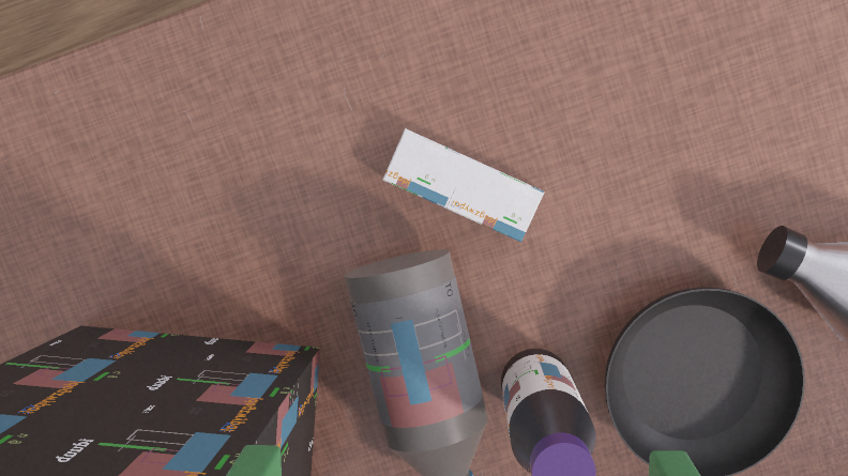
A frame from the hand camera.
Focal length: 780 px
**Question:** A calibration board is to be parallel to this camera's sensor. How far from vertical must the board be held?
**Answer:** about 83°

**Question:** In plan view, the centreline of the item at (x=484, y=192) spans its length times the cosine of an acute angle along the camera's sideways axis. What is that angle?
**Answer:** about 24°

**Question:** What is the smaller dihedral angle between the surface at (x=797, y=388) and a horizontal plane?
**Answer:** about 82°

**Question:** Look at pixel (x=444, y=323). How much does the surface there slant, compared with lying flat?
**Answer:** about 42°

